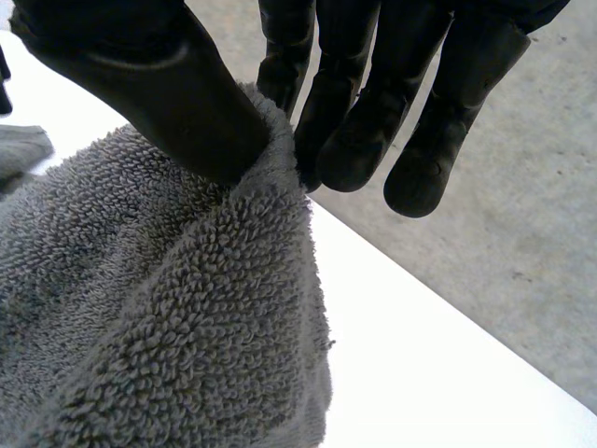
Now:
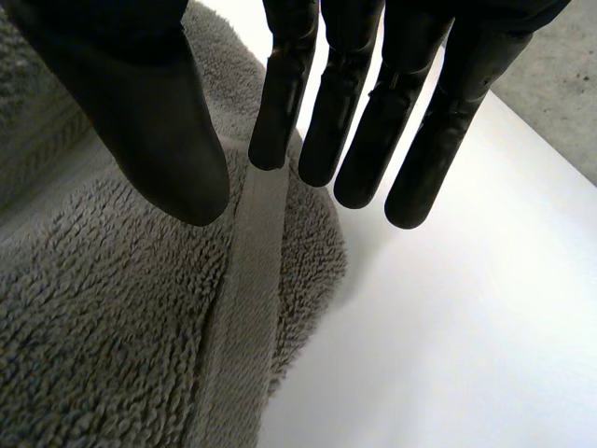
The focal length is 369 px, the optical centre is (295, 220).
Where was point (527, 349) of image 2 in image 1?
[385, 434]
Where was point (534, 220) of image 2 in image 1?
[382, 327]
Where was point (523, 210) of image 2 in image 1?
[374, 320]
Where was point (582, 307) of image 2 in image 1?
[423, 389]
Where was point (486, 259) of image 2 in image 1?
[348, 368]
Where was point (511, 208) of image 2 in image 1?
[364, 321]
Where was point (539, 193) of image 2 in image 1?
[385, 303]
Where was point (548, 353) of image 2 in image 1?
[401, 433]
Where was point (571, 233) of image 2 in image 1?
[411, 330]
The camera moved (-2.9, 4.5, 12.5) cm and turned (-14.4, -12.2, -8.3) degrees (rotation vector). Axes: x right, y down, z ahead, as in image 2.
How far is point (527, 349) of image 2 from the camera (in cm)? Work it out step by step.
Same point in image 1: (385, 434)
Lens distortion: small
With the camera's turn undone = (385, 434) rotated by (14.4, 12.2, 8.3) degrees = (434, 349)
Shift in x = 434 - 527 = -93 px
Pixels from centre = 434 - 295 = 139 px
Depth = (focal length × move right - pixels from centre × move ahead) / shift = (369 × (-2.9) - 139 × 12.5) / (-93) = (-1070.1 - 1737.5) / (-93) = -2807.6 / (-93) = 30.2 cm
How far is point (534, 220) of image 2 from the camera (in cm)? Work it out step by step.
Same point in image 1: (382, 327)
Lens distortion: small
With the camera's turn undone = (382, 327) rotated by (14.4, 12.2, 8.3) degrees = (454, 253)
Shift in x = 454 - 534 = -80 px
Pixels from centre = 454 - 295 = 159 px
Depth = (focal length × move right - pixels from centre × move ahead) / shift = (369 × (-2.9) - 159 × 12.5) / (-80) = (-1070.1 - 1987.5) / (-80) = -3057.6 / (-80) = 38.2 cm
